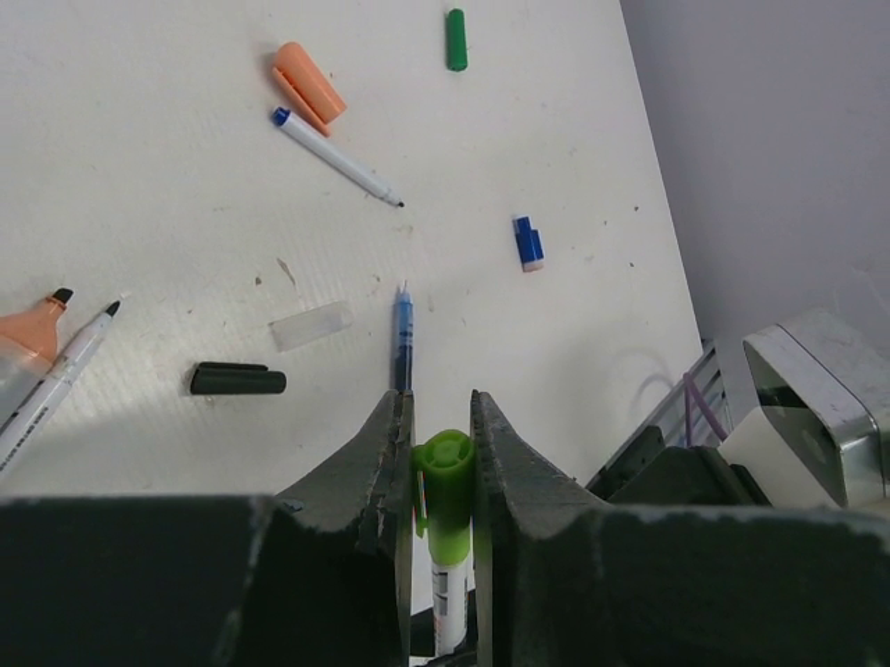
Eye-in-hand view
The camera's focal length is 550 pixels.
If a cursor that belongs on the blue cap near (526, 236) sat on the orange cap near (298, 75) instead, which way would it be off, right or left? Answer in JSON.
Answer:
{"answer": "left"}
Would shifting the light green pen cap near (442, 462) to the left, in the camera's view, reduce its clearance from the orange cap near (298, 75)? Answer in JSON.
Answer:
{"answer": "yes"}
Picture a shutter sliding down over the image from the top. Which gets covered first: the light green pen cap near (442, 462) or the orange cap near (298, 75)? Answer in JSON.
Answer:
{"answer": "the orange cap"}
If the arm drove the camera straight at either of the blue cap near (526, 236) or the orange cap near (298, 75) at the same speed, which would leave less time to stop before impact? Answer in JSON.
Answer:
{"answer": "the orange cap"}
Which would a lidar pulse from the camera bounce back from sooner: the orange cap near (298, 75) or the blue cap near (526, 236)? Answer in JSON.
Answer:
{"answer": "the orange cap"}
